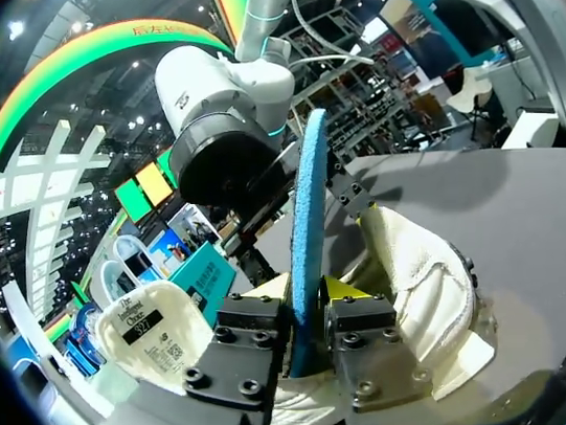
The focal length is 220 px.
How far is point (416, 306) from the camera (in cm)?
8.8
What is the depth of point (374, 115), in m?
2.36
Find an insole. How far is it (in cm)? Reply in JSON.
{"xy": [307, 216], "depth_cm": 9.1}
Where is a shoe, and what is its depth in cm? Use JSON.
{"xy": [429, 280], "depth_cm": 9.1}
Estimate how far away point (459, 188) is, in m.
0.26
